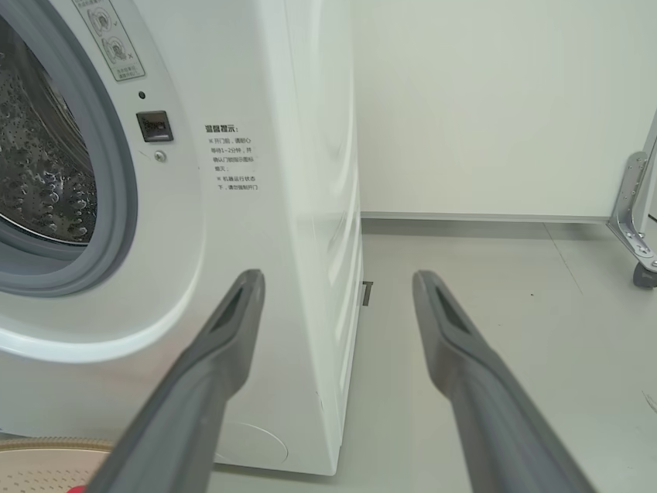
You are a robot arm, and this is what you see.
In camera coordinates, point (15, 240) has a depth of 16.8 inches.
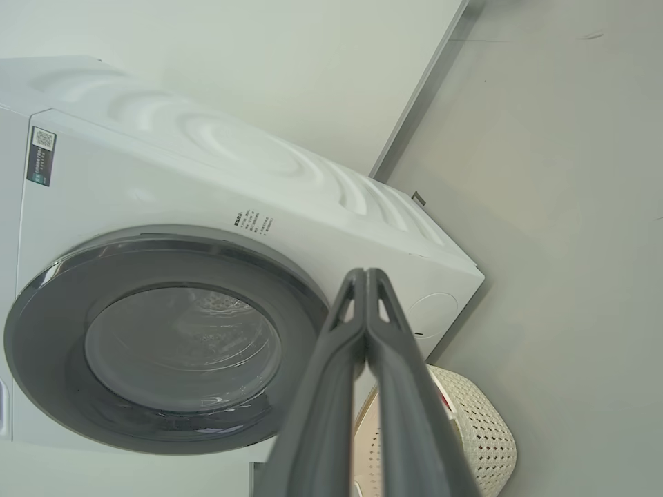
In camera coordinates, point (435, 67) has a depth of 41.0 inches.
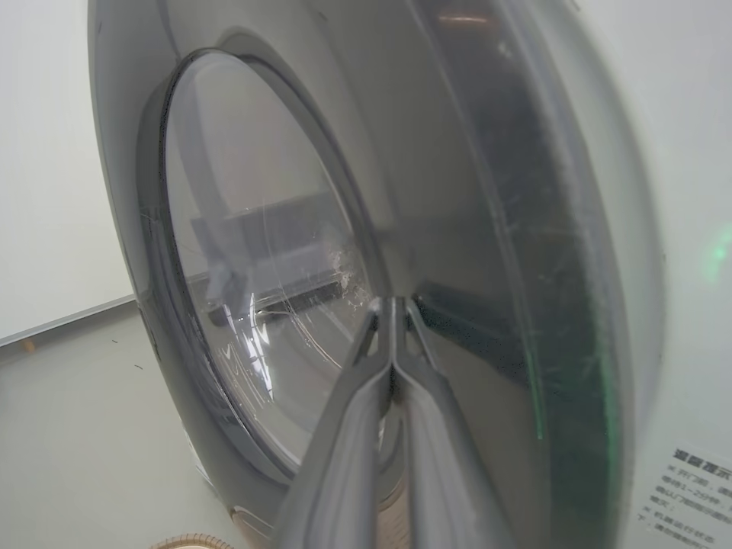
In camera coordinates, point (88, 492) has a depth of 23.0 inches.
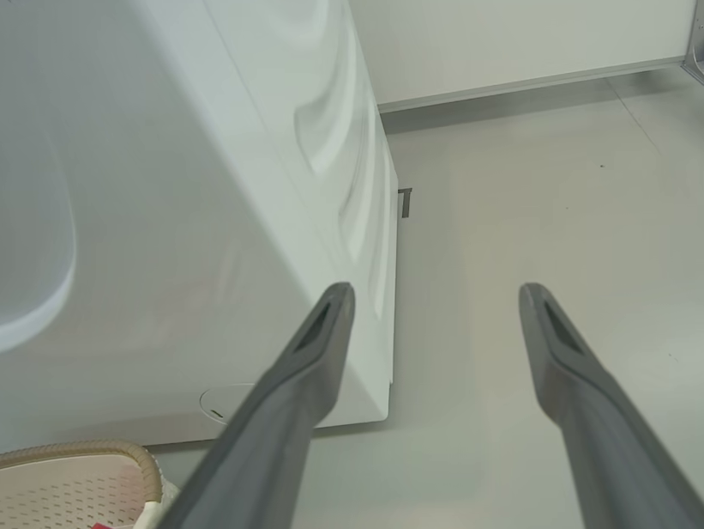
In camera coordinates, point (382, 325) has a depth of 19.2 inches.
